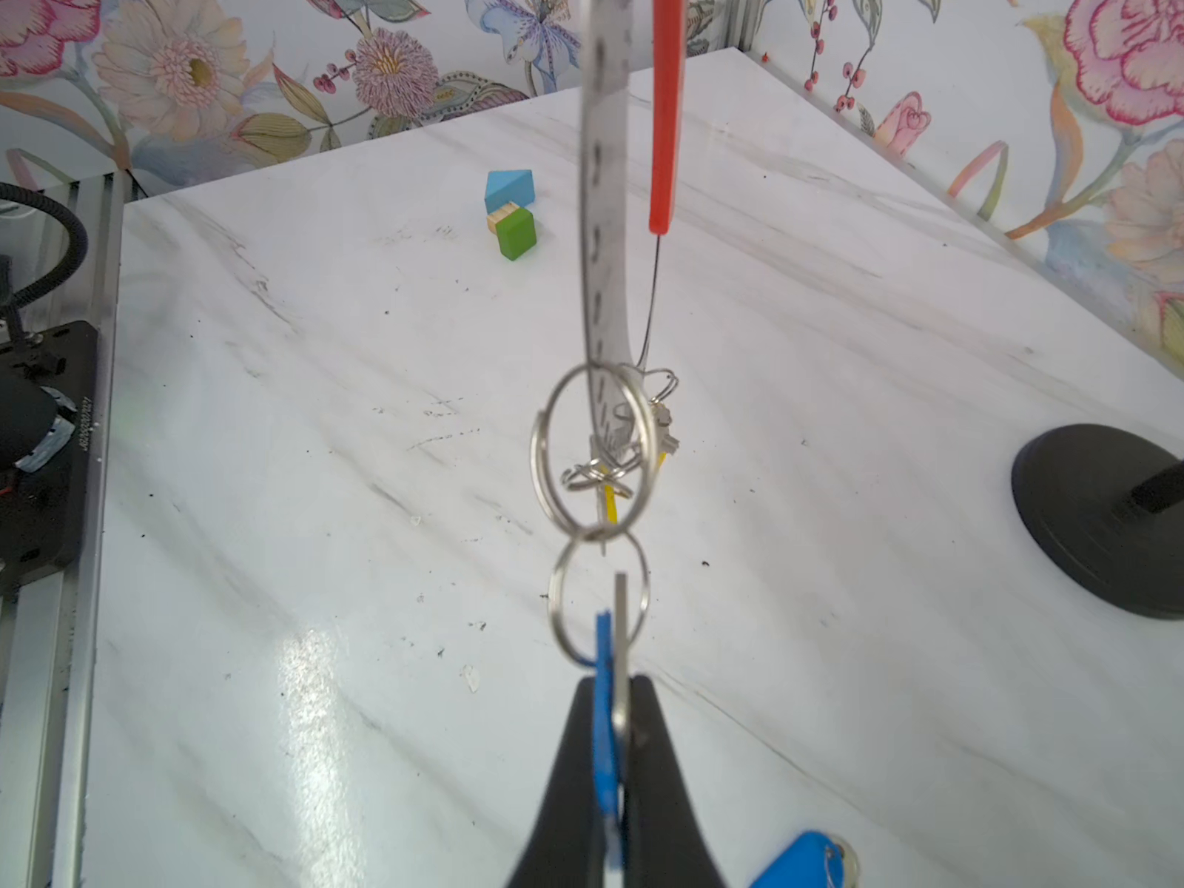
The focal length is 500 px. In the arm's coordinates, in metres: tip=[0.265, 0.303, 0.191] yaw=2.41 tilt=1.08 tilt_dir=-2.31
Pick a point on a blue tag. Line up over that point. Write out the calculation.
Blue tag: at (605, 744)
Where the gripper would land: (603, 703)
Error right in the picture ≈ 0.000 m
Error up in the picture ≈ -0.008 m
Picture right, in the arm's axes = (cos(yaw), sin(yaw)) = (cos(2.41), sin(2.41)) = (-0.744, 0.668)
Picture up, in the arm's axes = (-sin(yaw), cos(yaw)) = (-0.668, -0.744)
Move = error right × picture right + error up × picture up = 0.000 × (-0.744, 0.668) + (-0.008) × (-0.668, -0.744) = (0.005, 0.006) m
Target = tip + move = (0.265, 0.303) + (0.005, 0.006) = (0.270, 0.309) m
Length of the move = √(0.005² + 0.006²) = 0.008 m
Already lined up (within 0.02 m)? 0.008 < 0.02, so yes
